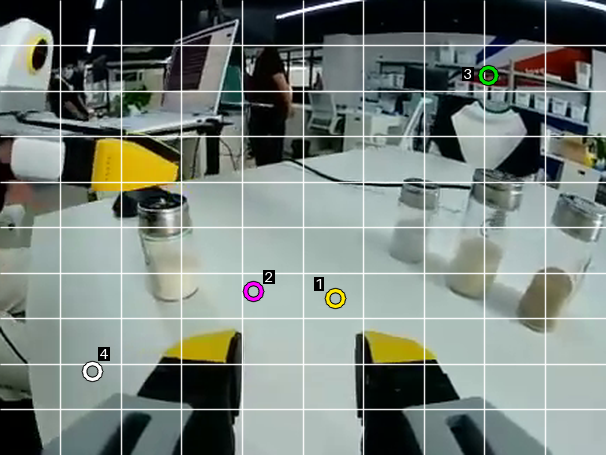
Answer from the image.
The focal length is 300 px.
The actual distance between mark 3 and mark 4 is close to 551.6 centimeters.
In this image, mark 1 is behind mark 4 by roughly 11.3 centimeters.
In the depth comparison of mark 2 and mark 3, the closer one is mark 2.
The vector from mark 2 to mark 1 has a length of 7.5 centimeters.
